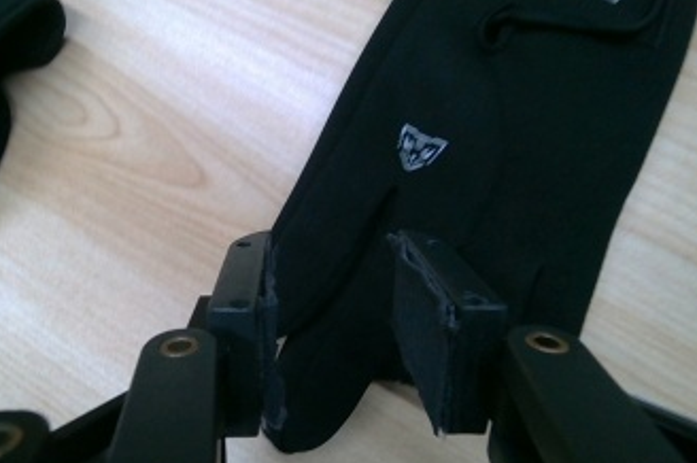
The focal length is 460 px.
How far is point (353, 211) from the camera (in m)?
0.152
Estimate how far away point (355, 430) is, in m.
0.144
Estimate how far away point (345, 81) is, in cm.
16.7
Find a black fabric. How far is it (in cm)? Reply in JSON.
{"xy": [487, 134], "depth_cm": 15.6}
